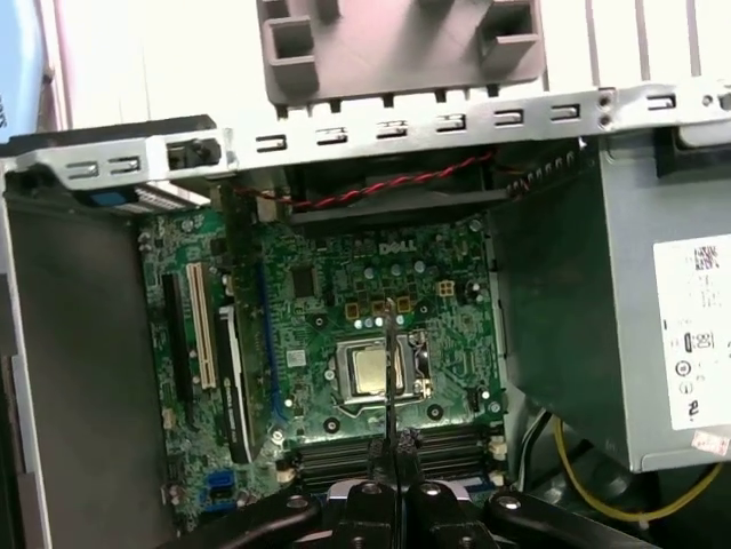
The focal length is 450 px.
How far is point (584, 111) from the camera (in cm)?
16.8
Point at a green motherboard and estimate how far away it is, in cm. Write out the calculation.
Pixel: (267, 313)
Endpoints: (157, 368), (493, 332)
Span in the image = sqrt((493 - 157)^2 + (368 - 332)^2) = 338 px
True span: about 24.2 cm
Depth = focal length * true span / span in the image = 450 * 24.2 / 338 = 32.2 cm
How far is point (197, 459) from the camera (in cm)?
32.2
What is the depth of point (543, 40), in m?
0.331
